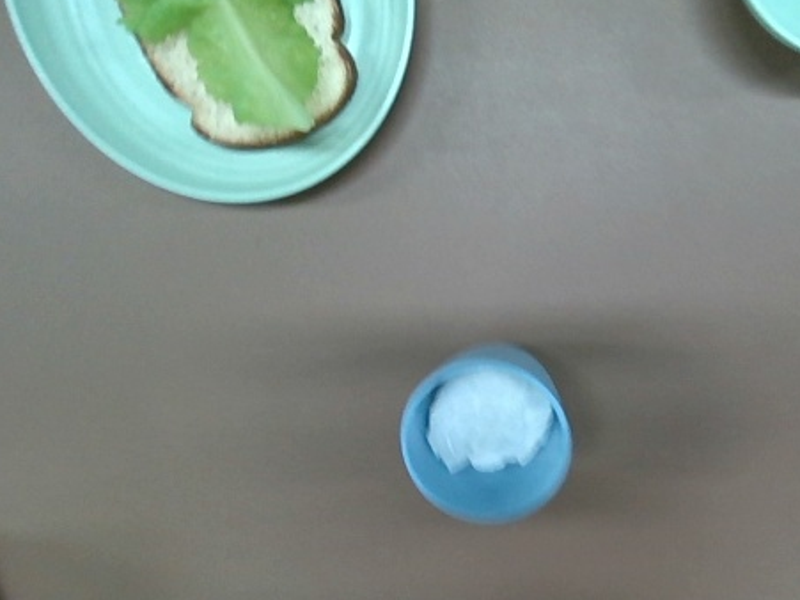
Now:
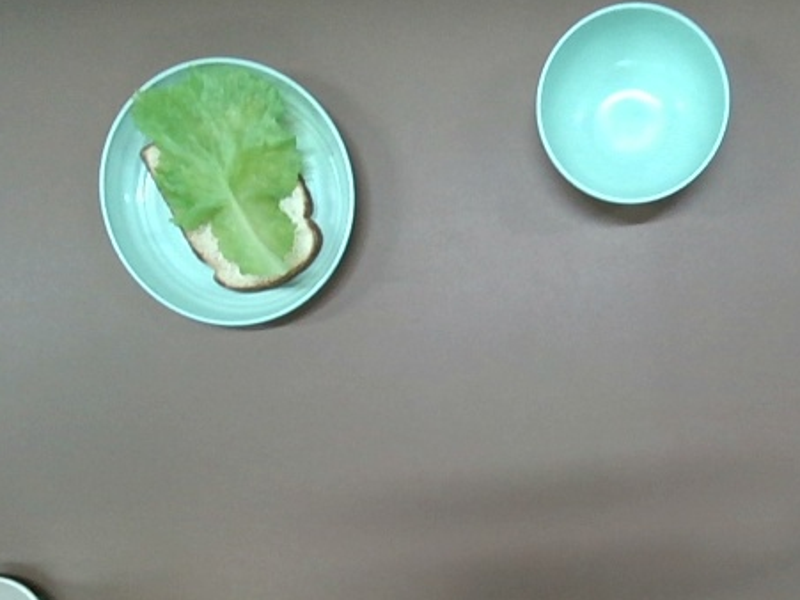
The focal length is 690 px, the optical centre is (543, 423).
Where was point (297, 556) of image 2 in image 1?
[306, 519]
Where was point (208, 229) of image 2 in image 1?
[181, 44]
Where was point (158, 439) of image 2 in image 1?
[113, 355]
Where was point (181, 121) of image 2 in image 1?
out of view
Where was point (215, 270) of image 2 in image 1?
[193, 112]
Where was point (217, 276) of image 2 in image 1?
[196, 121]
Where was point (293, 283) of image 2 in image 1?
[312, 141]
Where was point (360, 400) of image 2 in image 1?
[402, 320]
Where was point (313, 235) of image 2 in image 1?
[344, 69]
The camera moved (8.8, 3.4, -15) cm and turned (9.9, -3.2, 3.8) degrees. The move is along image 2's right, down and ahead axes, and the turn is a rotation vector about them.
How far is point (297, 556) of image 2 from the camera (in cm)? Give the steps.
In image 1: (306, 519)
Lens distortion: small
Without the rotation = (306, 519) rotated by (-9.9, 3.2, -3.8) degrees = (350, 657)
Shift in y = 657 - 556 = 101 px
Pixels from centre = 657 - 423 = 234 px
Depth = (focal length * move down - pixels from centre * move ahead) / shift = (690 * 3.4 - 234 * (-15)) / 101 = (2346 - (-3510)) / 101 = 5856 / 101 = 58.0 cm
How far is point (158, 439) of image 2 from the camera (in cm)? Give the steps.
In image 1: (113, 355)
Lens distortion: small
Without the rotation = (113, 355) rotated by (-9.9, 3.2, -3.8) degrees = (165, 501)
Shift in y = 501 - 439 = 62 px
Pixels from centre = 501 - 423 = 78 px
Depth = (focal length * move down - pixels from centre * move ahead) / shift = (690 * 3.4 - 78 * (-15)) / 62 = (2346 - (-1170)) / 62 = 3516 / 62 = 56.7 cm
